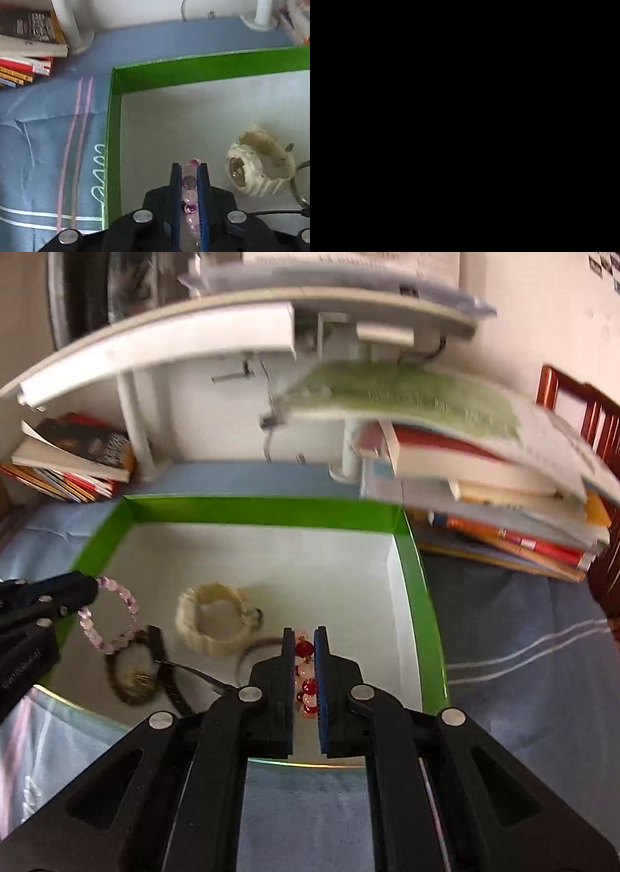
**Work out how far the open green box located at (x=226, y=63) is from the cream-white wristwatch located at (x=256, y=166). A rough figure will do.**
11 centimeters

**What's the z-distance of the blue striped cloth located at (x=3, y=142) from the camera? A rough figure will do.**
28 centimeters

**Please verify whether the lens is less than 7.9 centimeters from the cream-white wristwatch located at (x=256, y=166).**
no

